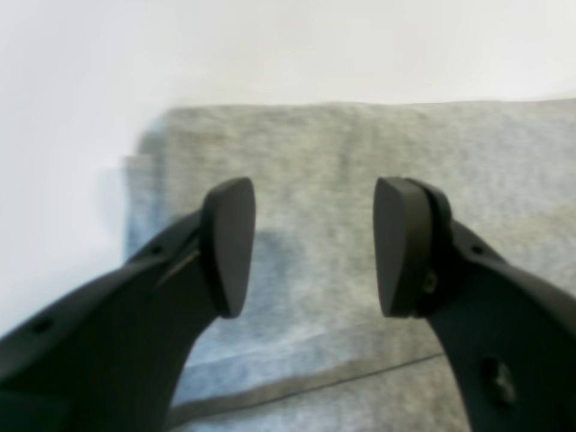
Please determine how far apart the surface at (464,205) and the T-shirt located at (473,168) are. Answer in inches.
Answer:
About 0.7 inches.
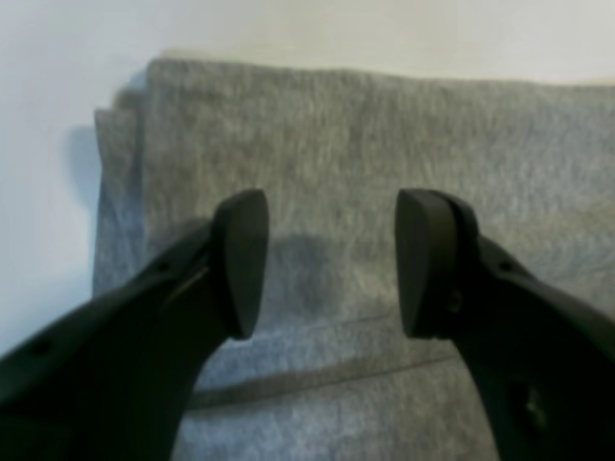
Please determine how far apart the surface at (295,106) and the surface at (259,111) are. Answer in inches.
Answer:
About 0.5 inches.
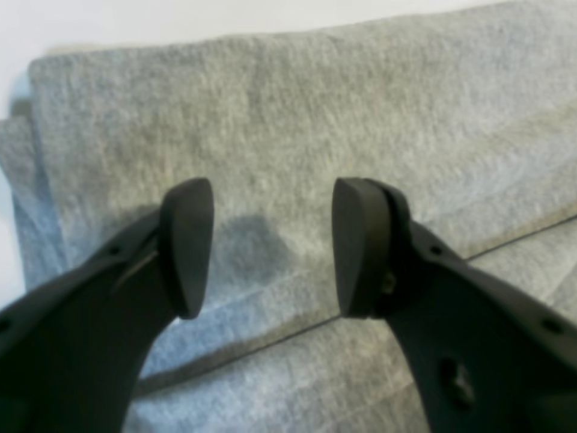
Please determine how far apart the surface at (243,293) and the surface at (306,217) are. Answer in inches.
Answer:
About 1.6 inches.
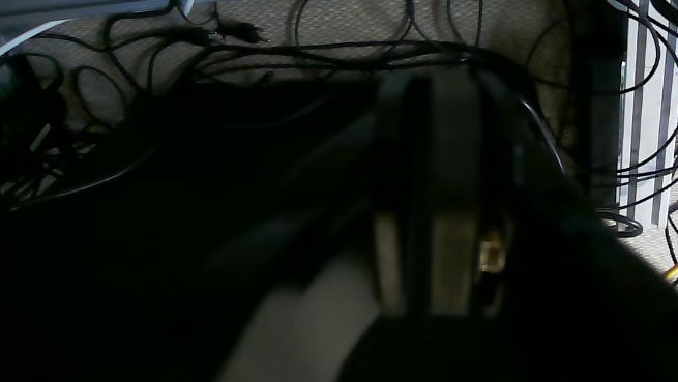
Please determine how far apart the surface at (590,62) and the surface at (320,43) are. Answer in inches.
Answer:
About 12.7 inches.
